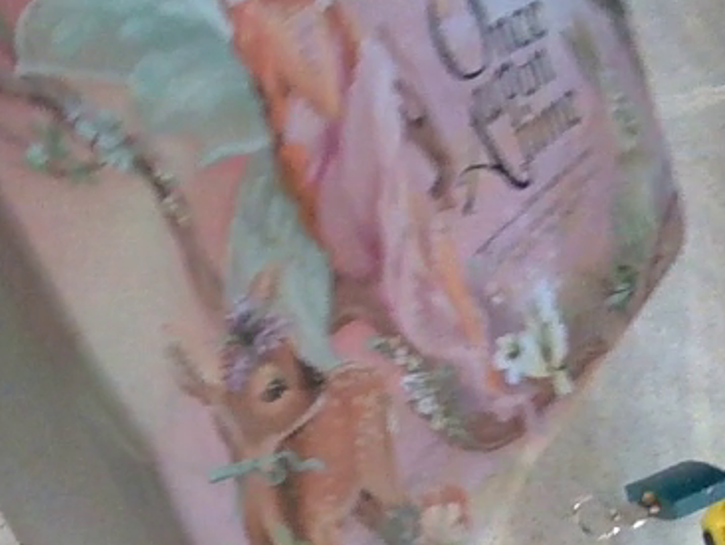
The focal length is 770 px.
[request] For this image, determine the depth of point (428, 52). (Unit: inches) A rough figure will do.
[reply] It's 7 in away.
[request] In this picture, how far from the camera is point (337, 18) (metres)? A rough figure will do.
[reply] Its depth is about 0.16 m.
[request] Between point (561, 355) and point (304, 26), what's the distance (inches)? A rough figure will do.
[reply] Around 5 in.
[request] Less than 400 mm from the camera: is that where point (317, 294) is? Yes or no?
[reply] Yes.
